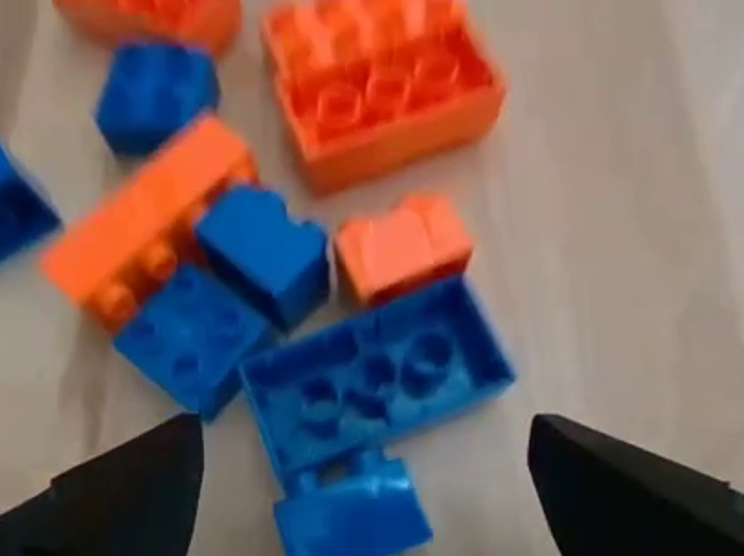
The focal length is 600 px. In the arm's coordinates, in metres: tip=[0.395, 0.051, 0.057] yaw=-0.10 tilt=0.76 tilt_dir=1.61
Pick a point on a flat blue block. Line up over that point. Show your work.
Flat blue block: at (375, 382)
Where the gripper would land: (384, 461)
Offset right in the picture ≈ -0.002 m
Offset up in the picture ≈ 0.021 m
Picture right, in the arm's axes = (cos(yaw), sin(yaw)) = (cos(-0.10), sin(-0.10)) = (0.995, -0.100)
Picture up, in the arm's axes = (-sin(yaw), cos(yaw)) = (0.100, 0.995)
Move = offset right × picture right + offset up × picture up = -0.002 × (0.995, -0.100) + 0.021 × (0.100, 0.995) = (0.000, 0.021) m
New position = tip + move = (0.395, 0.051) + (0.000, 0.021) = (0.395, 0.072) m
Distance to move = √(0.000² + 0.021²) = 0.021 m
Lined up already (within 0.02 m)? 0.021 ≥ 0.02, so no
